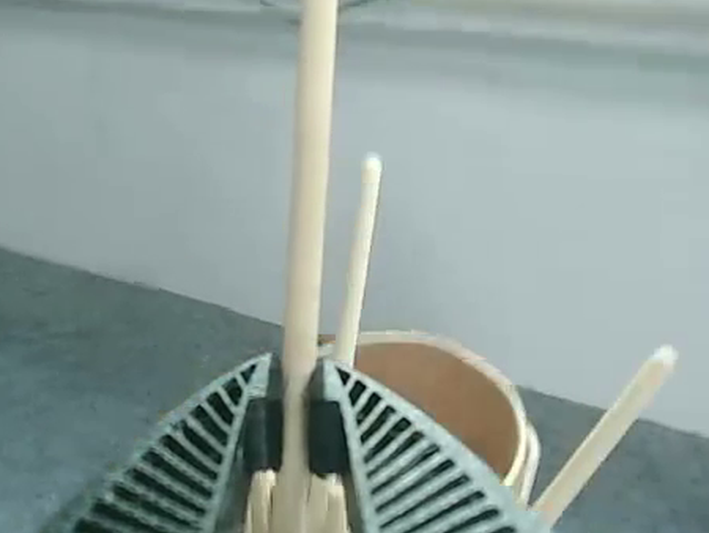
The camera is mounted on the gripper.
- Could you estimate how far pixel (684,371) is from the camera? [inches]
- about 18 inches
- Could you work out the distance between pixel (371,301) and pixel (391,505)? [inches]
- about 18 inches
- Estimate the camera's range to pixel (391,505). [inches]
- about 4 inches
